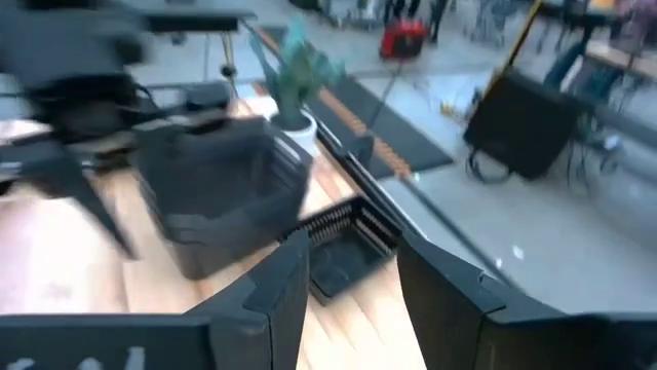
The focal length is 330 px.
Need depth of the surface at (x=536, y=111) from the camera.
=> The surface at (x=536, y=111) lies at roughly 210 cm from the camera.
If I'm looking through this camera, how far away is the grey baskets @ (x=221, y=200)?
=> From the look of it, the grey baskets @ (x=221, y=200) are 53 cm from the camera.
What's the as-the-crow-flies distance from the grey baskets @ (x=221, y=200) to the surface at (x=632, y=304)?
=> A string stretched from the grey baskets @ (x=221, y=200) to the surface at (x=632, y=304) would measure 207 cm.
